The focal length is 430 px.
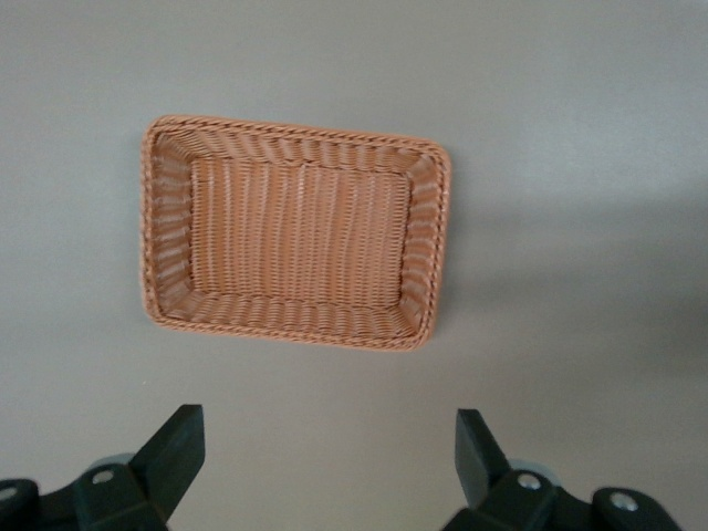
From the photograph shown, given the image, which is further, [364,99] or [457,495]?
[457,495]

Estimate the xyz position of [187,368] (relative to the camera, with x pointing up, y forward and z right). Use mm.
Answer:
(-134, 582, -231)

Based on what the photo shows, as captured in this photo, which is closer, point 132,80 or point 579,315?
point 132,80

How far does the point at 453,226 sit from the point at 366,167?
0.132m

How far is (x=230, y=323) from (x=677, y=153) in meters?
0.594

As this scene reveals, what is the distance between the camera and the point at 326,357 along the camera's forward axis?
0.578 metres

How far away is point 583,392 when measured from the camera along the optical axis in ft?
1.918

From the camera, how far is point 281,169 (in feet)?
1.746

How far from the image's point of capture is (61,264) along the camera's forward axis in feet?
1.830

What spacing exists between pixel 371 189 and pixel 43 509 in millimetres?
471

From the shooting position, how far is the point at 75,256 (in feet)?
1.824

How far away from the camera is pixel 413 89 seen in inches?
20.47

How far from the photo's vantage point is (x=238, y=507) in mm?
616

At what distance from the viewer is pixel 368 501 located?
614 mm

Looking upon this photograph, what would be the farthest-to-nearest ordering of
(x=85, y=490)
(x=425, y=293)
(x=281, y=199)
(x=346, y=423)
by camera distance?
(x=346, y=423), (x=281, y=199), (x=425, y=293), (x=85, y=490)

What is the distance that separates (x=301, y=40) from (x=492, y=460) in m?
0.524

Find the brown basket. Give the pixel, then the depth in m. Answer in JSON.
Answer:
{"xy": [294, 231], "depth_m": 0.546}

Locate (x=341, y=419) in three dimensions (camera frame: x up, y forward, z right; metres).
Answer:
(-0.207, 0.593, -0.022)
